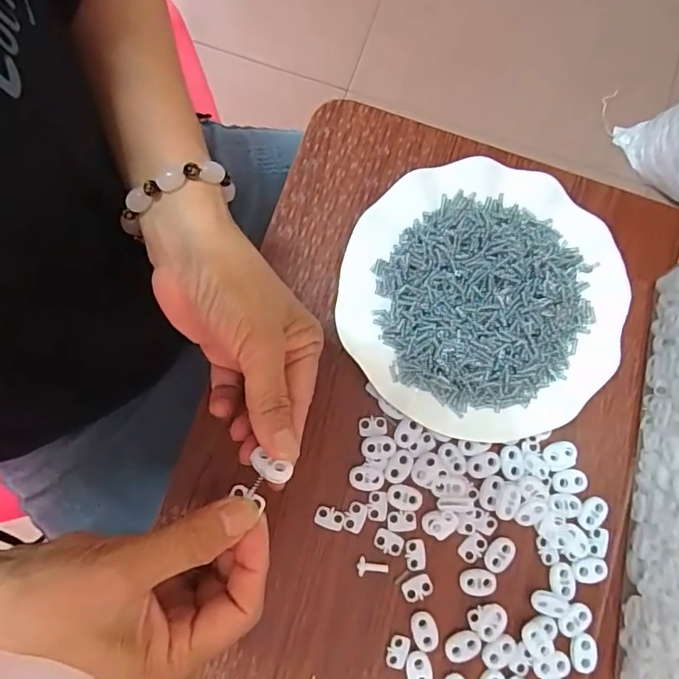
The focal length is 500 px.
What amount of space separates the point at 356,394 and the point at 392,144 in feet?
0.62

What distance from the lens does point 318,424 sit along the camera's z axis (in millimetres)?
337

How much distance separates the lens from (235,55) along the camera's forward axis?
0.95m

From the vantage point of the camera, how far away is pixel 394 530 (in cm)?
32.5

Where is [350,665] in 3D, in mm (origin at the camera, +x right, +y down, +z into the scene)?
(7, 203, 312)

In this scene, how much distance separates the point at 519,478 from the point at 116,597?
24.4cm

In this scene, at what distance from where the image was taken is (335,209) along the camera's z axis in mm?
368

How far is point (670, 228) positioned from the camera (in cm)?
38.6

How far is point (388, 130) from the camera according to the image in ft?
1.24

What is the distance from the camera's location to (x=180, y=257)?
24.5 cm

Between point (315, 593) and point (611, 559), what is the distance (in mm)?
193

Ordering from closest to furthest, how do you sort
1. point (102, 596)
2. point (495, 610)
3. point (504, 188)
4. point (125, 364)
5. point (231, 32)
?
point (102, 596), point (495, 610), point (504, 188), point (125, 364), point (231, 32)

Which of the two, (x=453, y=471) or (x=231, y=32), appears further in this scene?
(x=231, y=32)

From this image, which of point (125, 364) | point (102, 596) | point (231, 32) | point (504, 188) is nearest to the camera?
point (102, 596)

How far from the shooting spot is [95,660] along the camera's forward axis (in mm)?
209

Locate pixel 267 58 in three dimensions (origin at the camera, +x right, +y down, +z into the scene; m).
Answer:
(-0.137, -0.537, 0.960)

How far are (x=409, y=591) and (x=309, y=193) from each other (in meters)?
0.28

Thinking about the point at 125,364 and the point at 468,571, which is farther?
the point at 125,364

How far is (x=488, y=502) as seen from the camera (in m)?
0.33

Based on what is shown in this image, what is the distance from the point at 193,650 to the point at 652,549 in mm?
268

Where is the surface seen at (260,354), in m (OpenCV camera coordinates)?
(-0.037, 0.007, 0.237)

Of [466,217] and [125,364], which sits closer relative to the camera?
[466,217]

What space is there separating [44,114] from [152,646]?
1.179 feet
